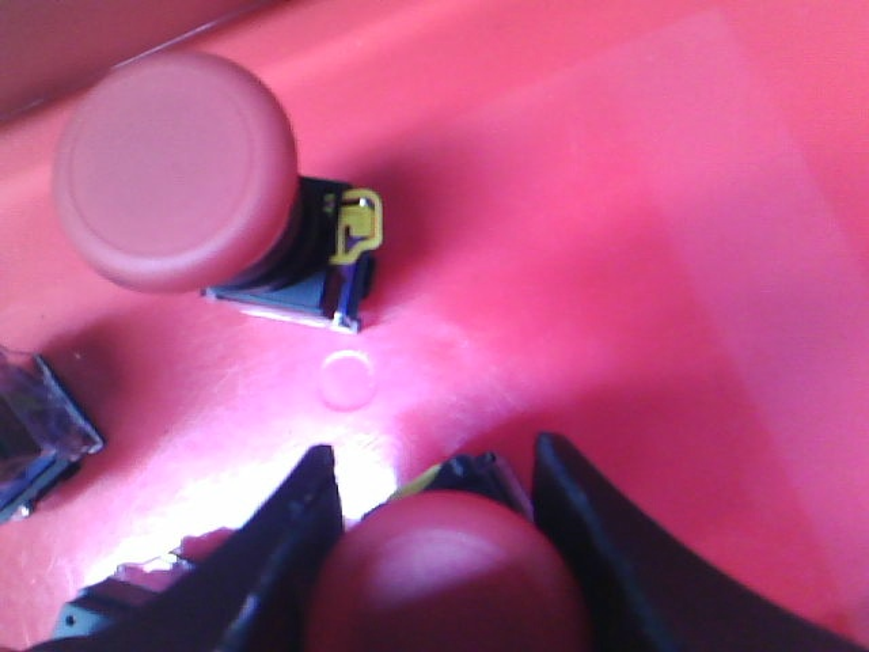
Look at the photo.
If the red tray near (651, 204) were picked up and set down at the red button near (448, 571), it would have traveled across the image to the left.
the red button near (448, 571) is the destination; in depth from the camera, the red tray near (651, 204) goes closer
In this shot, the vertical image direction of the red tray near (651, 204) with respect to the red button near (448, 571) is up.
